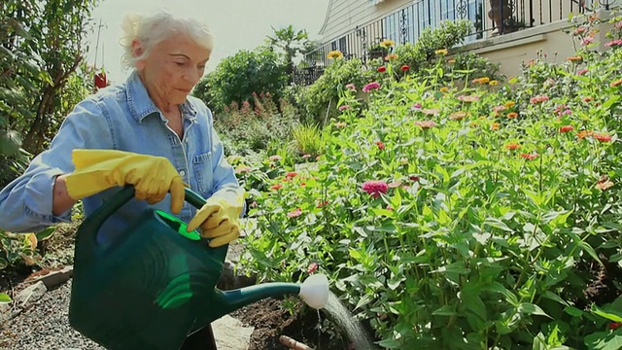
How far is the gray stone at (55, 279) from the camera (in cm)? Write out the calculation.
Endpoints: (37, 282), (69, 266)
Real size ~ 23.3 cm
Size in pixels = sqrt((69 - 37)**2 + (282 - 266)**2) = 36 px
Focal length ~ 580 px
Depth = focal length * real size / size in pixels = 580 * 23.3 / 36 = 375.4 cm
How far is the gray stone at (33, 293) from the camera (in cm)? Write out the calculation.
Endpoints: (16, 302), (46, 286)
Real size ~ 20.1 cm
Size in pixels = sqrt((46 - 16)**2 + (302 - 286)**2) = 34 px
Depth = focal length * real size / size in pixels = 580 * 20.1 / 34 = 342.9 cm
